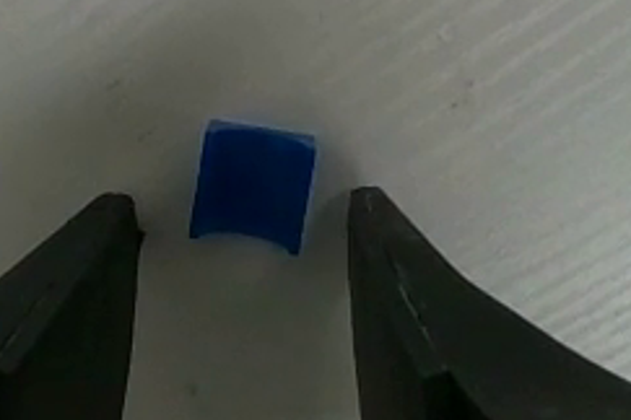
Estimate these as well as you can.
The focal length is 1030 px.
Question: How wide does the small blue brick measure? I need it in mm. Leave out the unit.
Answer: 17

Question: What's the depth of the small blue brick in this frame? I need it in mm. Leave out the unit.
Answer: 151

